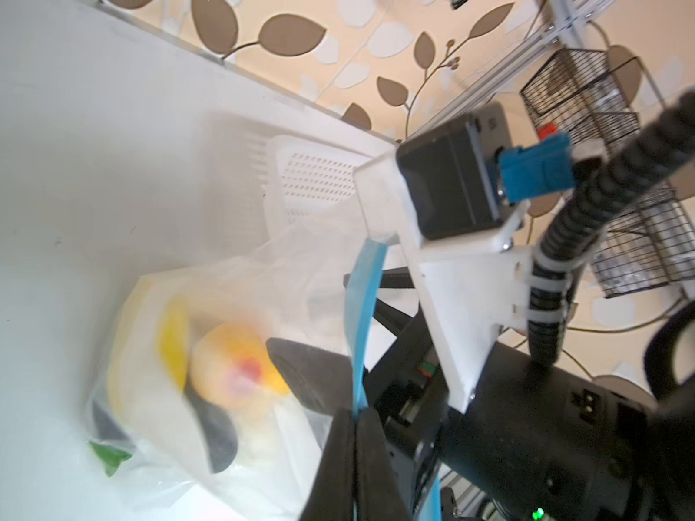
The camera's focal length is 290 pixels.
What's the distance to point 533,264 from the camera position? 0.09 metres
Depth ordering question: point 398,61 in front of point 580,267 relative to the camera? no
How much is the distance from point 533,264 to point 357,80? 0.64 metres
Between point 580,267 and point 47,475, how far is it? 0.39 metres
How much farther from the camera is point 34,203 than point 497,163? 0.21 metres
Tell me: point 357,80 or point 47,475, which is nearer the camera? point 47,475
